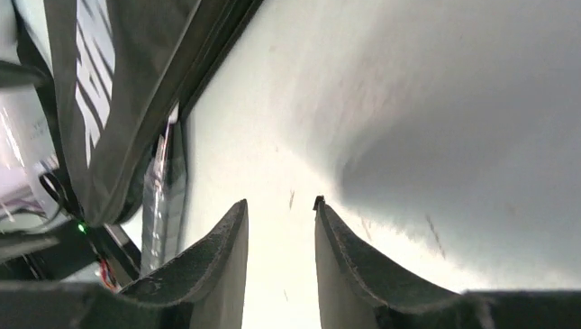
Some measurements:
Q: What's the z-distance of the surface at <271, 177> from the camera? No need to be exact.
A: 177 mm
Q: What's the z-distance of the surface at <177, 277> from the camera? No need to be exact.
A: 79 mm
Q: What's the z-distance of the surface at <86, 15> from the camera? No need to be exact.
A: 220 mm
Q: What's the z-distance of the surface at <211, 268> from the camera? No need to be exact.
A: 85 mm
